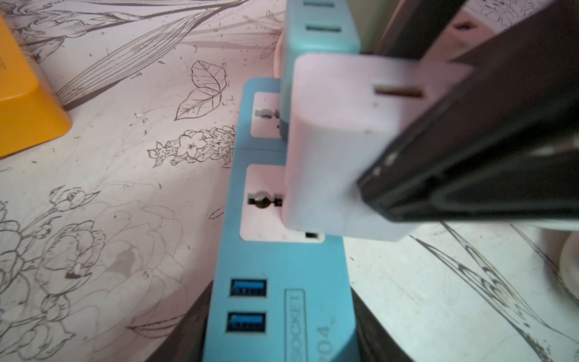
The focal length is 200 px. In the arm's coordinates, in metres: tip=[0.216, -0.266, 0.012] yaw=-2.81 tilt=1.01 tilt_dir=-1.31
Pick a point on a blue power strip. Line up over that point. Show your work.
Blue power strip: pixel (282, 266)
Spot straight below the gripper: (280, 291)
Error right in the image ≈ -0.003 m
Error up in the image ≈ 0.005 m
Image right, in the arm's axes = (cos(yaw), sin(yaw)) = (cos(-2.81), sin(-2.81)) = (-0.946, -0.326)
Image up, in the arm's axes = (-sin(yaw), cos(yaw)) = (0.326, -0.946)
Move = error right × image right + error up × image up = -0.003 × (-0.946, -0.326) + 0.005 × (0.326, -0.946) = (0.004, -0.004) m
Goal = tip + move = (0.216, -0.266) + (0.004, -0.004) = (0.220, -0.270) m
Distance to move = √(0.004² + (-0.004)²) = 0.006 m
Lined up already (within 0.02 m)? 0.006 < 0.02, so yes
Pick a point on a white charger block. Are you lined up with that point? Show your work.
White charger block: pixel (329, 141)
Spot straight below the gripper: (280, 291)
Error right in the image ≈ 0.003 m
Error up in the image ≈ 0.025 m
Image right, in the arm's axes = (cos(yaw), sin(yaw)) = (cos(-2.81), sin(-2.81)) = (-0.946, -0.326)
Image up, in the arm's axes = (-sin(yaw), cos(yaw)) = (0.326, -0.946)
Move = error right × image right + error up × image up = 0.003 × (-0.946, -0.326) + 0.025 × (0.326, -0.946) = (0.005, -0.025) m
Goal = tip + move = (0.216, -0.266) + (0.005, -0.025) = (0.221, -0.291) m
Distance to move = √(0.005² + (-0.025)²) = 0.025 m
Lined up (within 0.02 m)? 0.025 ≥ 0.02, so no
